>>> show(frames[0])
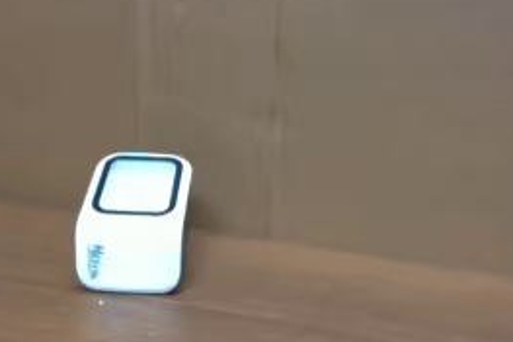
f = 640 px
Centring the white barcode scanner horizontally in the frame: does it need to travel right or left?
right

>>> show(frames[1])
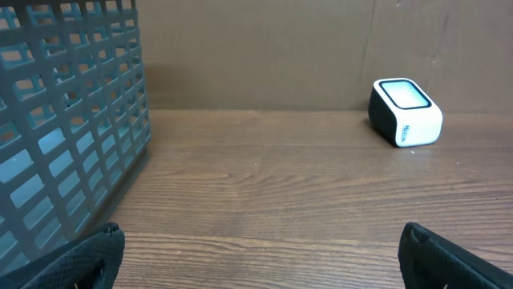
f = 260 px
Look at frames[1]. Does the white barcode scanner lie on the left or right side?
right

